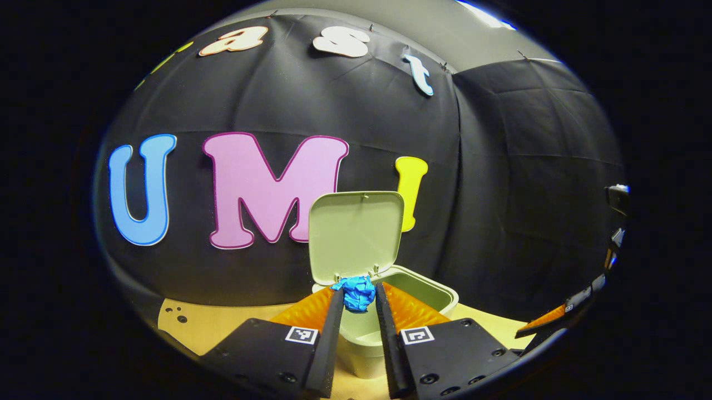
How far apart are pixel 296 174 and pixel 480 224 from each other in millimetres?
748

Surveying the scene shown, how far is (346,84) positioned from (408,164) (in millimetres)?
357

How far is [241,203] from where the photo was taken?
0.335 metres

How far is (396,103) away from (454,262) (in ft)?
2.663

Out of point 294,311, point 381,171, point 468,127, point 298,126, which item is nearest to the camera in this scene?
point 294,311

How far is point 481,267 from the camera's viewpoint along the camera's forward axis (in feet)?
2.019

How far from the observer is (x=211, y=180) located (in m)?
0.286

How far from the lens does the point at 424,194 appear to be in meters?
0.640

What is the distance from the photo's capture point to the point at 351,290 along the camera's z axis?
0.404ft

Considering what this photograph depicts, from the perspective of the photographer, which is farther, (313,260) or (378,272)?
(378,272)

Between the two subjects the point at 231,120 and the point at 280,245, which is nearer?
the point at 231,120

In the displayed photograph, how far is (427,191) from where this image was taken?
648mm

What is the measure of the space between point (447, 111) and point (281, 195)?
832mm

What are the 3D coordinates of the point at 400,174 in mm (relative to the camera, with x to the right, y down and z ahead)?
(139, -112, 548)

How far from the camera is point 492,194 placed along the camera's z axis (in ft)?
1.960

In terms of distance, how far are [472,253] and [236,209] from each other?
88.9 centimetres

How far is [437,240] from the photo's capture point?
0.751 metres

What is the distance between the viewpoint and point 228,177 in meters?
0.305

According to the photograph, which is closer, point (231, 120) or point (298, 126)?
point (231, 120)

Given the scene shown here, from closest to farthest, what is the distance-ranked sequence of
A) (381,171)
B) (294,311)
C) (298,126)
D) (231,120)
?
(294,311) → (231,120) → (298,126) → (381,171)

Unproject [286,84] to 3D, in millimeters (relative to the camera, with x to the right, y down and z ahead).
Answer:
(-181, -353, 329)

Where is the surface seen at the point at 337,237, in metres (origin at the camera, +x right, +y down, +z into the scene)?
(-0.032, 0.061, 0.292)

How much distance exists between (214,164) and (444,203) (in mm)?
833
